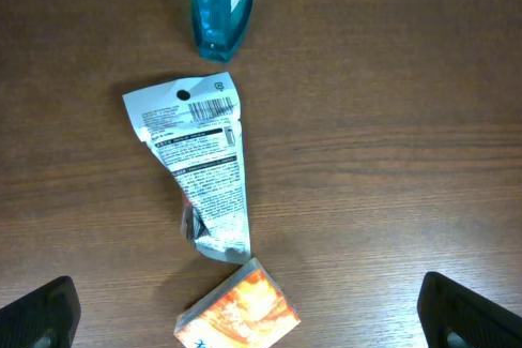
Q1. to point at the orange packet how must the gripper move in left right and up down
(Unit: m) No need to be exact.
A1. Left: 0.00m, down: 0.12m.

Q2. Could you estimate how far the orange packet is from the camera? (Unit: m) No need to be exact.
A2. 0.23m.

